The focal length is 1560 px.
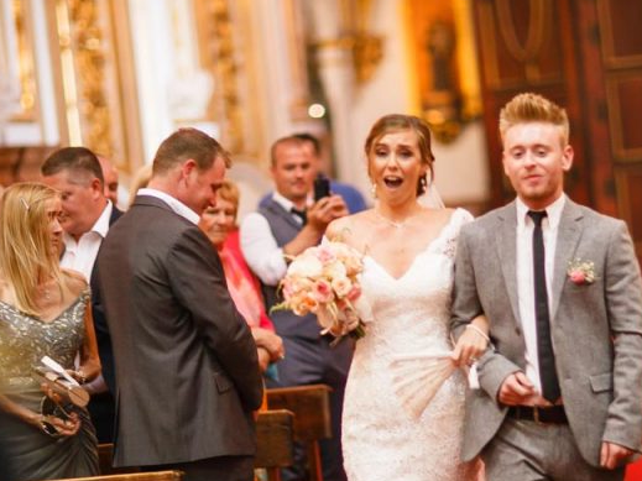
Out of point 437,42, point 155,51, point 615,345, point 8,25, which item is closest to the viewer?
point 615,345

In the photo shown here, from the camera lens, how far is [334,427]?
8.03m

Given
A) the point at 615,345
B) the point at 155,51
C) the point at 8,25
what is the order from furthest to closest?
the point at 155,51
the point at 8,25
the point at 615,345

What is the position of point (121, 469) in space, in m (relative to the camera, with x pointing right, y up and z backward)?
(-0.70, -0.80, -5.46)

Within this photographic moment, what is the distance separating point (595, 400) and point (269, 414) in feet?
6.95

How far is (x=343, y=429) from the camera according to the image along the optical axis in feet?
17.6

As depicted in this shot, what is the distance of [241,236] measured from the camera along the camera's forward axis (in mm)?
8309

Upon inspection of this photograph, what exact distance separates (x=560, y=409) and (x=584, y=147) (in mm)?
14252

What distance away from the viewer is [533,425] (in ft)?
16.0

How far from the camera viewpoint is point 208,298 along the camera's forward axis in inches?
206

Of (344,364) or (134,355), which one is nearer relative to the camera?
(134,355)

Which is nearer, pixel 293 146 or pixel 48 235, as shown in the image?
pixel 48 235

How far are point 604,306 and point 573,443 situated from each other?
0.44 m

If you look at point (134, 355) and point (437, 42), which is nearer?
point (134, 355)

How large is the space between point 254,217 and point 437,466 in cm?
329

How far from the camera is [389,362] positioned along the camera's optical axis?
5338 millimetres

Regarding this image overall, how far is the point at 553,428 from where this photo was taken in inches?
191

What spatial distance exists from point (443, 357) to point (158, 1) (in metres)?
9.13

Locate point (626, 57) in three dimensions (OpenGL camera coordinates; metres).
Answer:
(3.67, 2.20, -18.72)

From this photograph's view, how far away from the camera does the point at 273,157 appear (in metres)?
8.44

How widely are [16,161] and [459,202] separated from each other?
13.3 m

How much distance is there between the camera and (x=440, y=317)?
5.36 meters

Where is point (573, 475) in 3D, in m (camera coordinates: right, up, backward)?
(0.79, -0.73, -4.83)
